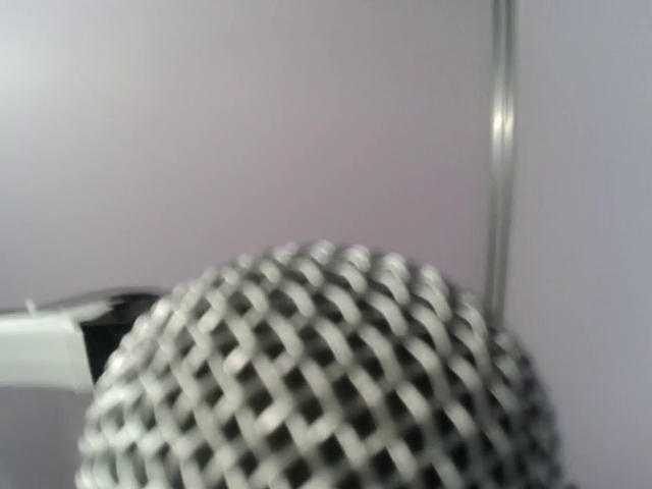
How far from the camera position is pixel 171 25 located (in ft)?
2.134

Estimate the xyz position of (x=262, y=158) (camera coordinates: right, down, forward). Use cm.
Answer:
(-8.1, -11.9, 70.8)

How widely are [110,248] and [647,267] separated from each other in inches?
27.92

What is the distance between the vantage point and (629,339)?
2.112ft

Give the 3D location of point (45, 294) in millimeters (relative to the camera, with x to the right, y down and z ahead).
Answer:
(-370, 67, 646)

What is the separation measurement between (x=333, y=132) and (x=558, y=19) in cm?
39.7

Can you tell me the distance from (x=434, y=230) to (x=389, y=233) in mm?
85

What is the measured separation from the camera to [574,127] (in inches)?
28.38

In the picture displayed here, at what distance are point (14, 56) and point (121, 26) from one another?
0.149 meters

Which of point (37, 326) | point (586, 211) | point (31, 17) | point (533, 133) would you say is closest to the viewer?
point (37, 326)

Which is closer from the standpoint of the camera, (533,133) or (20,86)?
(20,86)

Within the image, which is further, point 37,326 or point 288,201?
point 288,201

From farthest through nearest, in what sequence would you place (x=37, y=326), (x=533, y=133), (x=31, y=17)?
1. (x=533, y=133)
2. (x=31, y=17)
3. (x=37, y=326)

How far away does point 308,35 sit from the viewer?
70.8 cm

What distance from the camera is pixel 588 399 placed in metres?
0.708

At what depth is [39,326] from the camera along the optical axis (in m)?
0.339

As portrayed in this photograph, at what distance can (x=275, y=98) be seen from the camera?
704 mm

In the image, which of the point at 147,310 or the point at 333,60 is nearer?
the point at 147,310

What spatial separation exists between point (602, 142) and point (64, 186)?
0.736 meters

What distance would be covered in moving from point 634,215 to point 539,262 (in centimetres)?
19.3

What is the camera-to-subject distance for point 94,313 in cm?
35.4

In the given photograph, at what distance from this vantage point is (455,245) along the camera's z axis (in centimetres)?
85.4

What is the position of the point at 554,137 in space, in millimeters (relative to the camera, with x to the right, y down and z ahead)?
(363, -167, 758)
